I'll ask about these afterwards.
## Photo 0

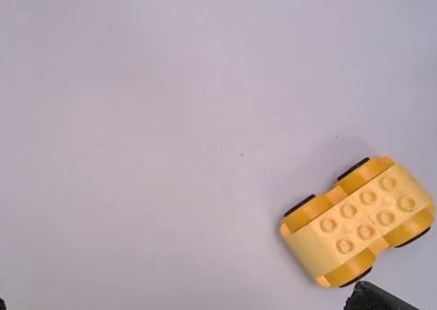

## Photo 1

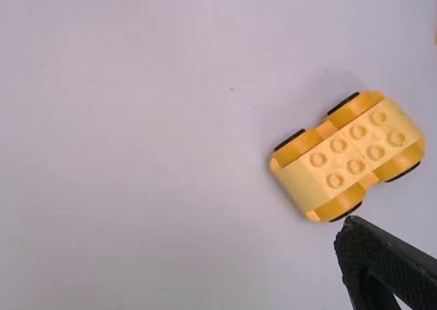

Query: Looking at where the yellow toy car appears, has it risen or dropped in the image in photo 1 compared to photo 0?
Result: risen
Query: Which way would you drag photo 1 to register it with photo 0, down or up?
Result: down
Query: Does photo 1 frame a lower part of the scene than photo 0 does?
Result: yes
